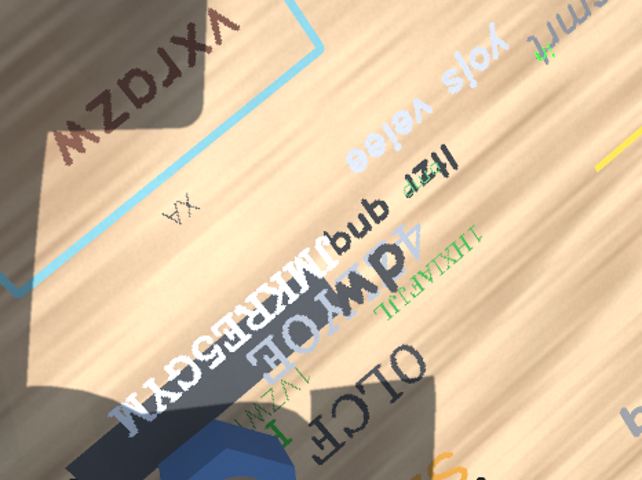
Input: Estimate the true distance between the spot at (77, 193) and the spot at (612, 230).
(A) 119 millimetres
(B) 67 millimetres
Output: (A)
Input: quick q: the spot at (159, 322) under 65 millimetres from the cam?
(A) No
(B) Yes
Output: (A)
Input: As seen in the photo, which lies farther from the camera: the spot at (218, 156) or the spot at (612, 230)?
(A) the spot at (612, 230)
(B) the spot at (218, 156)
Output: (A)
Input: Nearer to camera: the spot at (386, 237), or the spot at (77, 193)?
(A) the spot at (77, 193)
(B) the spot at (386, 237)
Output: (A)
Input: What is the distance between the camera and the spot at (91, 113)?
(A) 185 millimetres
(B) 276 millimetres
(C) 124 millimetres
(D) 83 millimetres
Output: (C)
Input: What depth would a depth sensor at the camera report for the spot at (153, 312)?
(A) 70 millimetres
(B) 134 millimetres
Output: (B)
